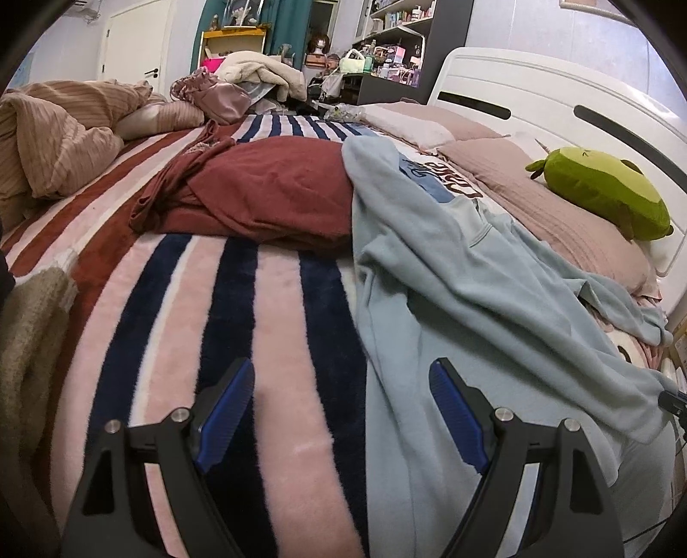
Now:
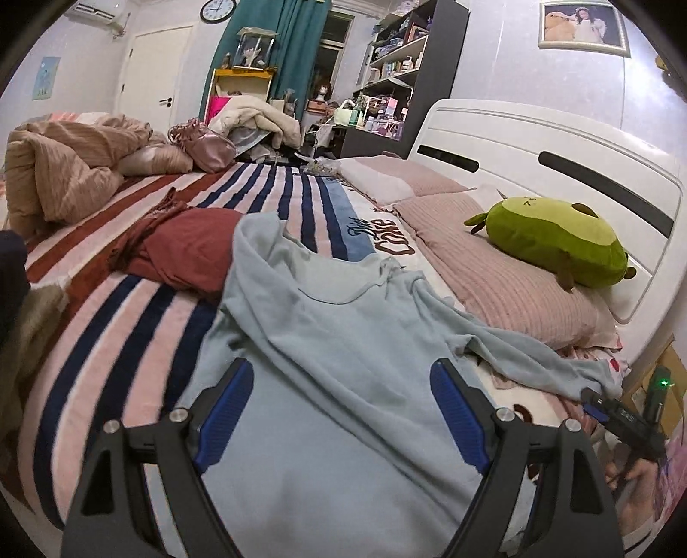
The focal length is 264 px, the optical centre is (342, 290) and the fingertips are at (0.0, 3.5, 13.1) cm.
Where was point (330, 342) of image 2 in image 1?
[513, 286]
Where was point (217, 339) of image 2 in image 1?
[377, 303]
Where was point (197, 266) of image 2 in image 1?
[295, 202]
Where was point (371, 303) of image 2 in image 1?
[498, 245]
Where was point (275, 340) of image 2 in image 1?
[464, 291]
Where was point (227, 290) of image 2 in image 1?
[357, 233]
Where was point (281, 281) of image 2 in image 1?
[443, 211]
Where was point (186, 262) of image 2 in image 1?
[274, 199]
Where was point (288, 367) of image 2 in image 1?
[487, 322]
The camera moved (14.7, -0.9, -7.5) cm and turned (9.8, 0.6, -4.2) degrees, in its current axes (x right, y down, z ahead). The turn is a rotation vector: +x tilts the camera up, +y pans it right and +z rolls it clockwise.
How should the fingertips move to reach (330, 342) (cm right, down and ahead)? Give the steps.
Same point in image 1: (513, 286)
Lens distortion: too large to triangulate
Depth by eye ≈ 25.3 cm
Right of the camera = (x - centre x) × depth / focal length = (330 - 342) × 25.3 / 264 = -1.2 cm
Down from the camera = (y - centre y) × depth / focal length = (342 - 290) × 25.3 / 264 = 5.0 cm
From the fingertips = (right, down, depth) - fingertips = (-1.2, 5.0, 25.3) - (0.0, 3.5, 13.1) = (-1.2, 1.5, 12.2) cm
If I closed now, would that point be between the fingertips? no
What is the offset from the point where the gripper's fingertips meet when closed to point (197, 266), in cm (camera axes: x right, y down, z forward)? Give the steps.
Same point in image 1: (295, 202)
Lens distortion: too large to triangulate
Depth by eye ≈ 29.3 cm
Right of the camera ≈ -18.2 cm
Down from the camera ≈ -3.0 cm
From the fingertips = (right, down, depth) - fingertips = (-18.2, -3.0, 29.3) - (0.0, 3.5, 13.1) = (-18.2, -6.5, 16.2) cm
If I closed now, would that point be between the fingertips? no
